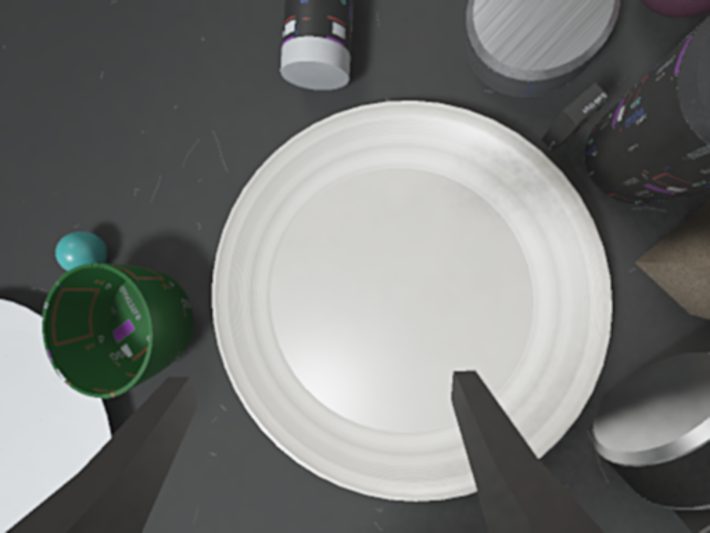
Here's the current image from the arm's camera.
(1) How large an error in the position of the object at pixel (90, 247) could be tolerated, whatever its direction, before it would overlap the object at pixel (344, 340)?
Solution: approximately 11.0 centimeters
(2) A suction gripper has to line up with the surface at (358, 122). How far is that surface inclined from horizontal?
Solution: approximately 26°
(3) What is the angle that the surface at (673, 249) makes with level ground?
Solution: approximately 90°
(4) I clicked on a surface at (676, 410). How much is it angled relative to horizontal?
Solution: approximately 90°
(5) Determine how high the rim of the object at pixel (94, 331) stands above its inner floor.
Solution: approximately 5.4 centimeters
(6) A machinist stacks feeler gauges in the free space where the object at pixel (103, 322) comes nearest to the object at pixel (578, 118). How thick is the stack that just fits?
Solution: approximately 28.8 centimeters
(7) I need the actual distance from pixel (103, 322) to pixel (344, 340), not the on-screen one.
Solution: approximately 21.6 centimeters
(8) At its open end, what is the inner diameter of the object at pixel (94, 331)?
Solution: approximately 9.4 centimeters
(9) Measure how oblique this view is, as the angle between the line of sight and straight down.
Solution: approximately 14°
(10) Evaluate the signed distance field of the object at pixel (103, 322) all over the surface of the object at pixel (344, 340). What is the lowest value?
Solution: approximately 2.8 centimeters
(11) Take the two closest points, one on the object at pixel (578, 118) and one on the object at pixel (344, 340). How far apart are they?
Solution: approximately 1.1 centimeters
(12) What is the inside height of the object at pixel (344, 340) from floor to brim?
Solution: approximately 1.5 centimeters
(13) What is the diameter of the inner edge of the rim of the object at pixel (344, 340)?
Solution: approximately 27.1 centimeters
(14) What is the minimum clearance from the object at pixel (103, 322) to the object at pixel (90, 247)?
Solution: approximately 1.3 centimeters
